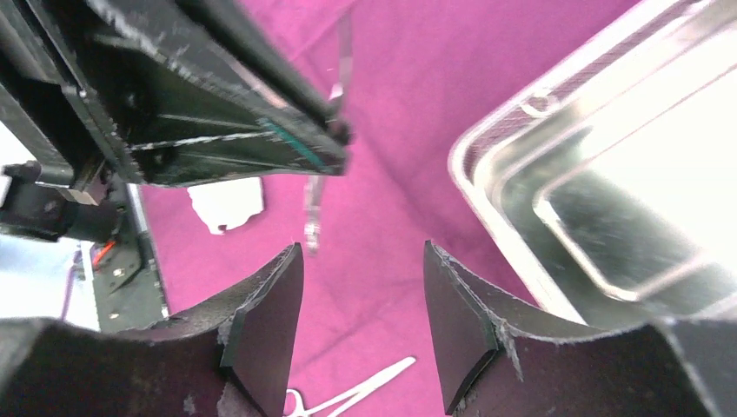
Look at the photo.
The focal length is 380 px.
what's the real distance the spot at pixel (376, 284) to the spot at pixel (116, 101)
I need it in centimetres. 25.1 centimetres.
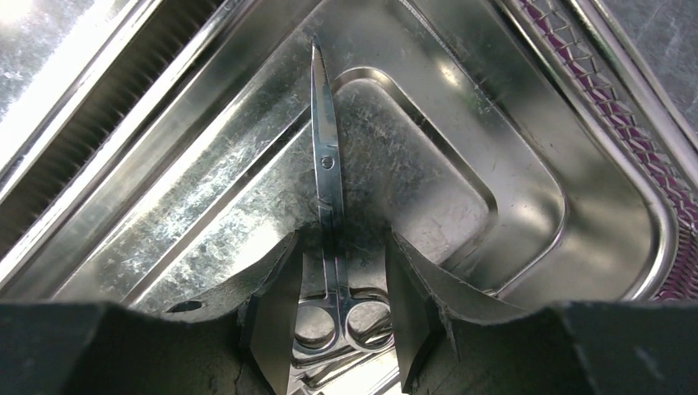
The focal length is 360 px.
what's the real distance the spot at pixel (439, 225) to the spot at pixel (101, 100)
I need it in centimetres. 12.9 centimetres.
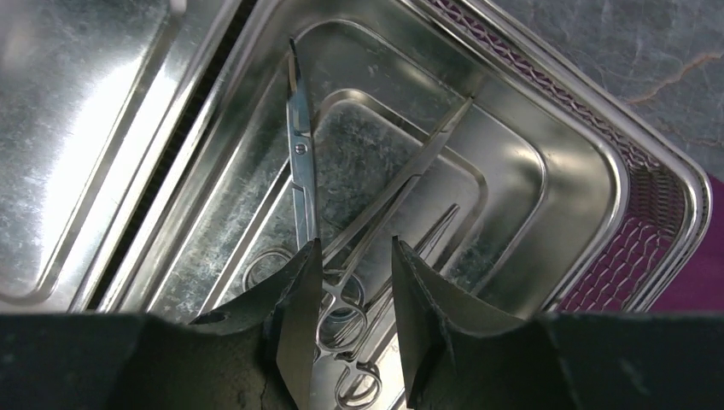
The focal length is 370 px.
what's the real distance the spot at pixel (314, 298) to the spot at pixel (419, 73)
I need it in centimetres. 11.2 centimetres.
